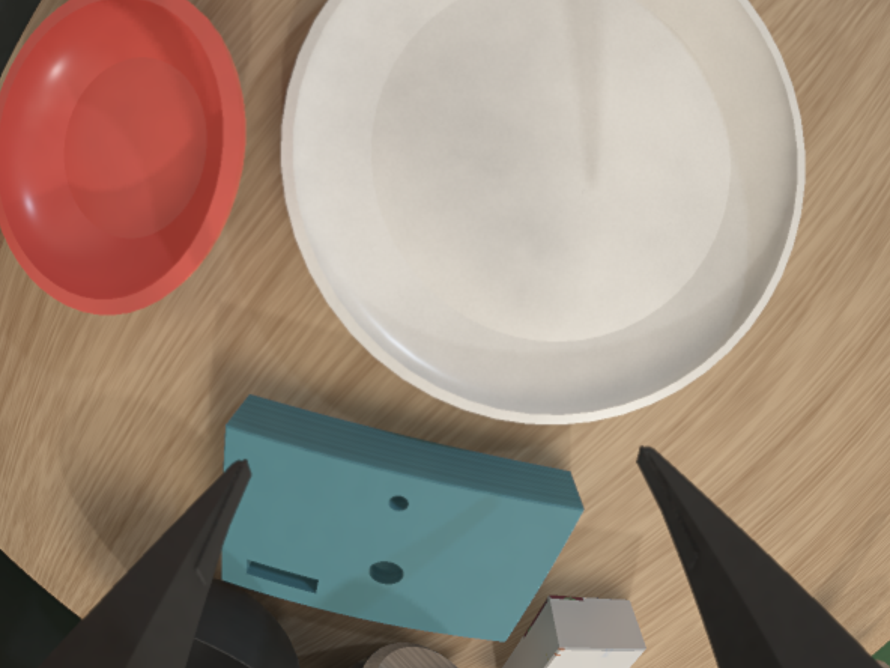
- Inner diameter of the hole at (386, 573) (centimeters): 1
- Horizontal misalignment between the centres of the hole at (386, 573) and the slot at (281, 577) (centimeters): 4
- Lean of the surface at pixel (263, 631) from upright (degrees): 17
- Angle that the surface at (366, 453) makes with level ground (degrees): 90
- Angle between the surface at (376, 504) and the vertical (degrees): 90
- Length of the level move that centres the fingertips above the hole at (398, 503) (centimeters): 3
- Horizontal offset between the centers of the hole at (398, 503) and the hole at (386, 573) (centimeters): 3
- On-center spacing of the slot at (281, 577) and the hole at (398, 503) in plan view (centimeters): 6
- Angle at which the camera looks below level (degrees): 70
